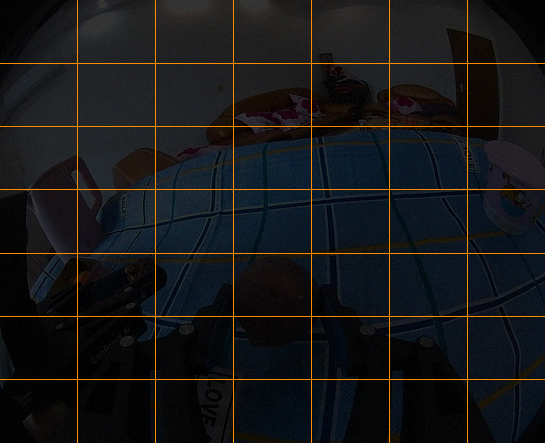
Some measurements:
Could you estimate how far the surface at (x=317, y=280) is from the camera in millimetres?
About 166 mm from the camera.
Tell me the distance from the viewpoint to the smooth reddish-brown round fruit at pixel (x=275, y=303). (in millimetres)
The depth is 93 mm.
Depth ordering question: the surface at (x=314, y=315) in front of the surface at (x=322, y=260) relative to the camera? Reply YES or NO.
YES
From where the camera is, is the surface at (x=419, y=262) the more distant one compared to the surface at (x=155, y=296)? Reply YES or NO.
NO
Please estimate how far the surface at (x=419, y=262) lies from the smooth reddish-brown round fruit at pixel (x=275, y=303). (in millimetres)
Somewhere around 136 mm.
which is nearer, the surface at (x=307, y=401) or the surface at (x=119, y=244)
The surface at (x=307, y=401), by the look of it.
